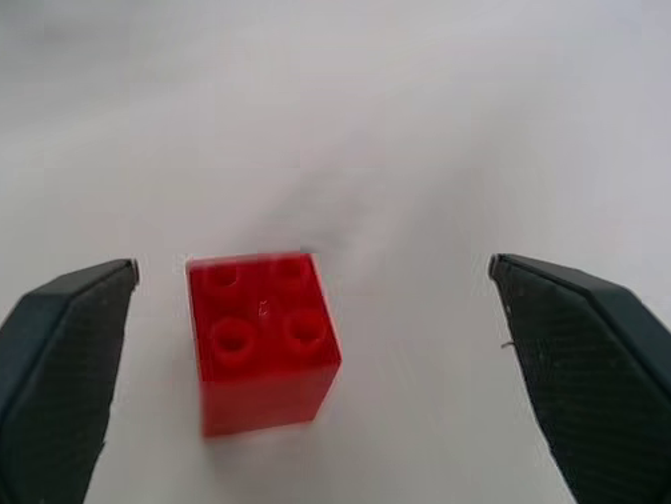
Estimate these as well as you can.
what is distance of the red cube at pixel (262,338) to the camera
(in centimeters) Digits only. 12.1
What is the depth value of the spot at pixel (271,336) in centimeters? Digits only. 12.1
Quick one: depth of the spot at pixel (294,182) in centimeters? Digits only. 20.0
Is the spot at pixel (288,452) less than 20 cm away from where the picture was taken? Reply YES or NO. YES.
Find the depth of the spot at pixel (54,363). (in centimeters) Digits only. 6.4
